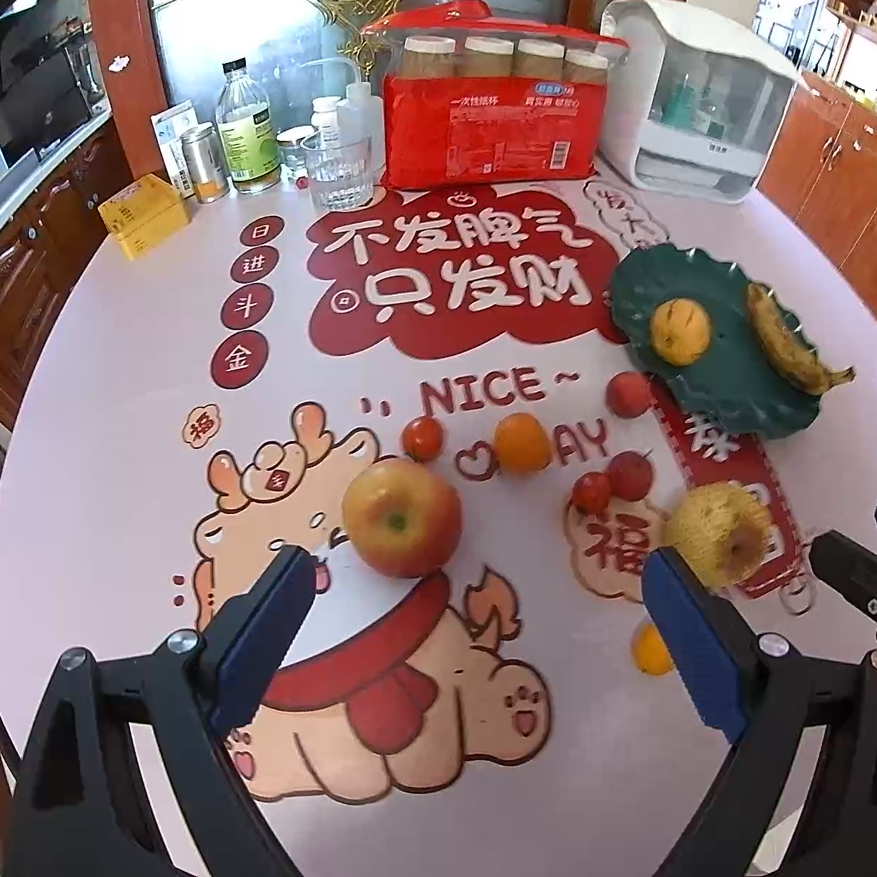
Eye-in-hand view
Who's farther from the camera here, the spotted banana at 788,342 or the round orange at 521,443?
spotted banana
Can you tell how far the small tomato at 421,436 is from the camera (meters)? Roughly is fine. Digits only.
0.28
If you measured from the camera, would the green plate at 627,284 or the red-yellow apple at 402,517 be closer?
red-yellow apple
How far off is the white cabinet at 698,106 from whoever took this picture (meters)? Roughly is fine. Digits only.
0.41
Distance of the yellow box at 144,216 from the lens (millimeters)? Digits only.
379
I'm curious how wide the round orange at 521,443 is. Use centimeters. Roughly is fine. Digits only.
4
